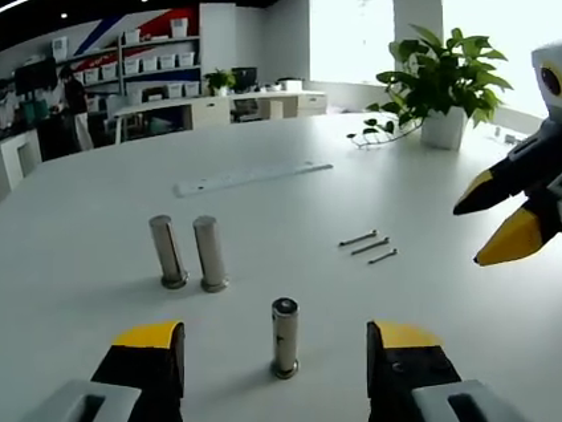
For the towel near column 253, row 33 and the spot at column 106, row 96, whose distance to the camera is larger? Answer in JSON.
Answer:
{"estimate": null}
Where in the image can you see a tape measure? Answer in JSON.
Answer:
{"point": null}
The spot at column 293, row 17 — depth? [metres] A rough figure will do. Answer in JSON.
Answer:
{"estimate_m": 4.1}
